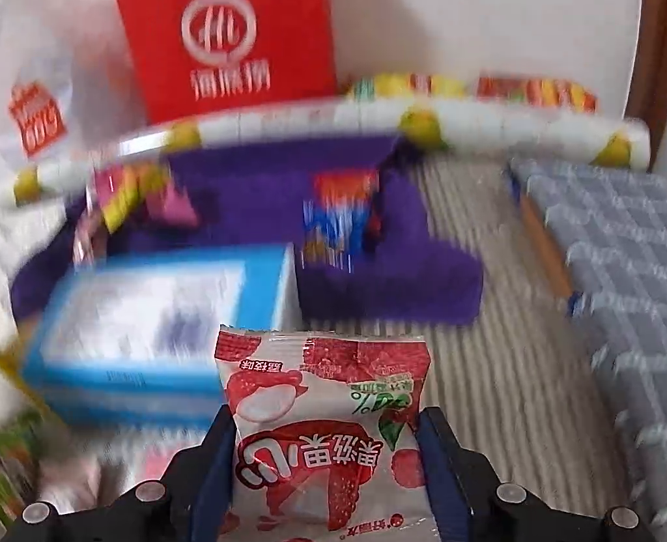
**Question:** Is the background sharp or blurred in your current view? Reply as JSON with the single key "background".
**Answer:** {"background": "blurred"}

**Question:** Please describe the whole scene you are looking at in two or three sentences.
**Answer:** A red and white packet is held up in front of a ribbed beige surface, with a blue and white box and a purple cloth behind it. Colourful packets lie on and around the cloth, and a long white roll with yellow designs stretches across the back. Beyond it are a red bag with a white logo and a pale wall, while a grey patterned fabric item lies on the right.

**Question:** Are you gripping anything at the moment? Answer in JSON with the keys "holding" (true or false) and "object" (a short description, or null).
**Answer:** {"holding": true, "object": "red and white snack packet with Chinese lettering"}

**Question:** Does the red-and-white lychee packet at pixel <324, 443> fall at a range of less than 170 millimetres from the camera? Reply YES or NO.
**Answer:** YES.

